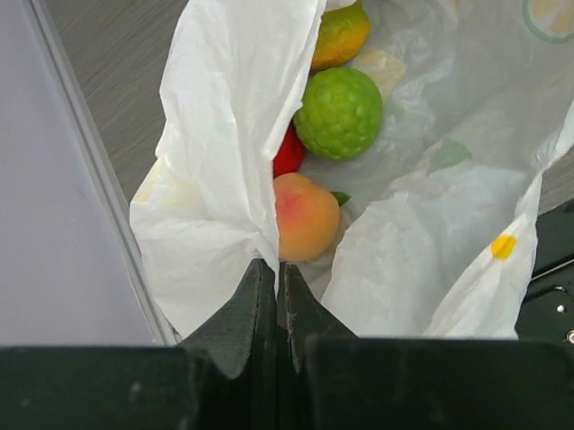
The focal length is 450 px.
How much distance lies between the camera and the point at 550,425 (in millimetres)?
30

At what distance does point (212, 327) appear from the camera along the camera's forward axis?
0.297 feet

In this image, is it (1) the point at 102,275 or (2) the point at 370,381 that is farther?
(1) the point at 102,275

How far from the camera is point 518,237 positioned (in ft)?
0.542

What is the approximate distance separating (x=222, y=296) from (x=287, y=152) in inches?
9.67

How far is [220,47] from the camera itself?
17.5cm

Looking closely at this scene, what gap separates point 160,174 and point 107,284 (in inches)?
15.59

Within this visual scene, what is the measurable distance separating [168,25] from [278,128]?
0.396m

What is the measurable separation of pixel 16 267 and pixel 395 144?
0.378 meters

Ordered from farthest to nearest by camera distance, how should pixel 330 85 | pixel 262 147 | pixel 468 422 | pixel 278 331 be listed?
pixel 330 85 → pixel 262 147 → pixel 278 331 → pixel 468 422

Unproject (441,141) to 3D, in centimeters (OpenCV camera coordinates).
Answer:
(12.6, -6.0, 36.8)

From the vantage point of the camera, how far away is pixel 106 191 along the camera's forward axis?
0.550 metres

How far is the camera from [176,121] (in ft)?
0.564

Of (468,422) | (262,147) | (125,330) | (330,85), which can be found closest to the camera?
(468,422)

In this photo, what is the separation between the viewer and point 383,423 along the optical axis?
3.1 cm

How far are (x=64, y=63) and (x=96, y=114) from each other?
0.311 ft

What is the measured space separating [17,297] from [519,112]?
18.25 inches

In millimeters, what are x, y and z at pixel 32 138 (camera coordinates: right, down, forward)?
(-308, -93, 542)

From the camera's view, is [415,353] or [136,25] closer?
[415,353]

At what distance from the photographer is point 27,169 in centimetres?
50.9

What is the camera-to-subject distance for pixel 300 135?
1.240ft

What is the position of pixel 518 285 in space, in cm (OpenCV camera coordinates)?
(8.8, 2.7, 17.1)

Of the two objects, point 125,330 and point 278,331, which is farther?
point 125,330
